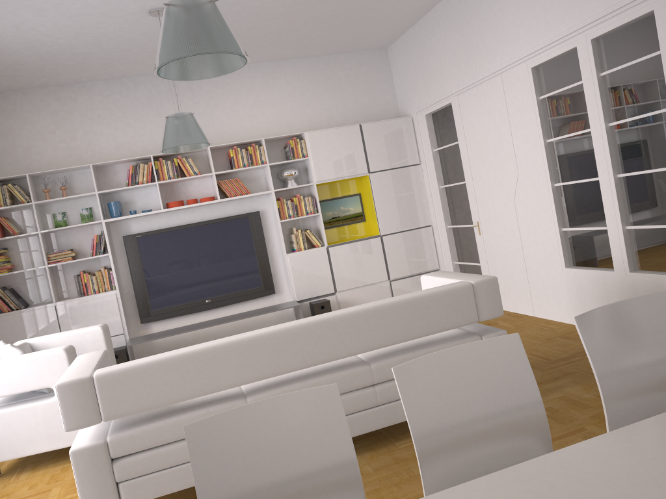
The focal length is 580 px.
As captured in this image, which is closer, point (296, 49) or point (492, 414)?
point (492, 414)

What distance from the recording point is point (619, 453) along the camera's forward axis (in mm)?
1449

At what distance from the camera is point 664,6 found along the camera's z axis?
149 inches

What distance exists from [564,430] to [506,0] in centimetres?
389

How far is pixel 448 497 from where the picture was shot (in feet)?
4.59

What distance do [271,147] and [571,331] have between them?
421 centimetres

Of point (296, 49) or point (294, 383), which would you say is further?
point (296, 49)

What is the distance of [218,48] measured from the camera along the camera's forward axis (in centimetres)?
260

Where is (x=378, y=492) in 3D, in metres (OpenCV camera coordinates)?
(0.23, 1.30, 2.94)

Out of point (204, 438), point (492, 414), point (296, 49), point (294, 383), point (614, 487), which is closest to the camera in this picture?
point (614, 487)

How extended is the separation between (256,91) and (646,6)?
4.71 meters

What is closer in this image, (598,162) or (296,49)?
(598,162)

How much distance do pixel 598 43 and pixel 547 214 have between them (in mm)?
1575

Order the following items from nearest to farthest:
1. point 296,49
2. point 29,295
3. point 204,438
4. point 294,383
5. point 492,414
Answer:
point 204,438, point 492,414, point 294,383, point 29,295, point 296,49

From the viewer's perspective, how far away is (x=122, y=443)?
3.03 metres

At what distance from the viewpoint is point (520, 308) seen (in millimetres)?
6090

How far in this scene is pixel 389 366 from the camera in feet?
11.3

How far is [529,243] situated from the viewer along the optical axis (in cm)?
572

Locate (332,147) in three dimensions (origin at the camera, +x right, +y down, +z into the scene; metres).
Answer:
(-0.01, -1.15, 7.32)

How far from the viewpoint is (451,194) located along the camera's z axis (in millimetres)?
7607

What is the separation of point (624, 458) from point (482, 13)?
5.16m

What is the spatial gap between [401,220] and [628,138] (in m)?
3.53

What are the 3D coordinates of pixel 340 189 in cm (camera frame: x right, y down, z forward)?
(10, -64, 766)
